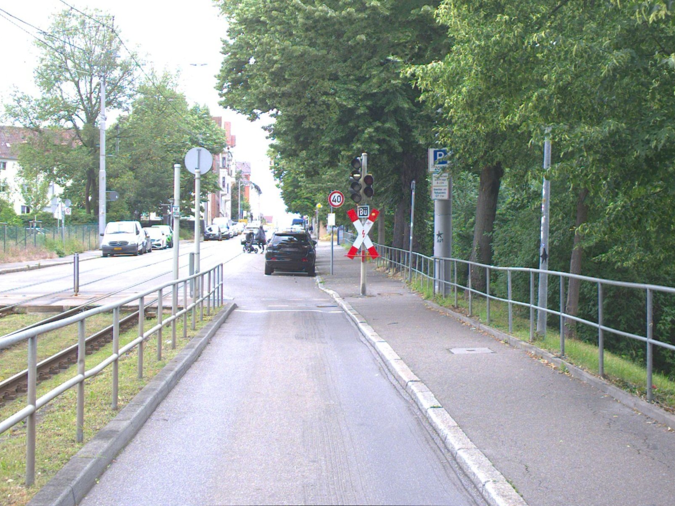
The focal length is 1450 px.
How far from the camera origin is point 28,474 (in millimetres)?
9066

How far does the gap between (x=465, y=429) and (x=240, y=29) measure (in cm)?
3835

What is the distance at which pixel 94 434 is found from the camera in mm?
10441

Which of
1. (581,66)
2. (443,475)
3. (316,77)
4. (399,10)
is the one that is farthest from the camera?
(316,77)

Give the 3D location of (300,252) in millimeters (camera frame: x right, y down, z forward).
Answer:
(-1319, -3, 51260)

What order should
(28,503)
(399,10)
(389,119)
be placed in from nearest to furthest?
(28,503) → (399,10) → (389,119)

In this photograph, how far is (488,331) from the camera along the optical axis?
21872 mm

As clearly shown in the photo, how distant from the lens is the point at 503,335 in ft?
67.6

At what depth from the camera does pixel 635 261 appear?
67.9 ft

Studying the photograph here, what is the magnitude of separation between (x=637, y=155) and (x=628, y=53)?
0.90 m

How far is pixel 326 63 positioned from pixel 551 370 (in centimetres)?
1403

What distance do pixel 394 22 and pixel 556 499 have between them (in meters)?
20.3

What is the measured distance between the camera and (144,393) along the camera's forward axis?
13305mm

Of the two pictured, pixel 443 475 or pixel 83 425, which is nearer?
pixel 443 475

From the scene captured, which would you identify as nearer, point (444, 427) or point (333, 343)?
point (444, 427)

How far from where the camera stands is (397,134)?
1634 inches

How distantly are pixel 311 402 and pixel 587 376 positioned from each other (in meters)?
2.96

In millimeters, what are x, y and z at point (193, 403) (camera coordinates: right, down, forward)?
(-1337, 1385, 13410)

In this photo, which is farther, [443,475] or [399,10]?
[399,10]

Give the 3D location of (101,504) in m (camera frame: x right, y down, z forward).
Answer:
(-1.35, 1.42, 8.23)

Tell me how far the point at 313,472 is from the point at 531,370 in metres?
6.73

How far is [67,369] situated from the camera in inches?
825

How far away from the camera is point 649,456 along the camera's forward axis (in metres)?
9.98
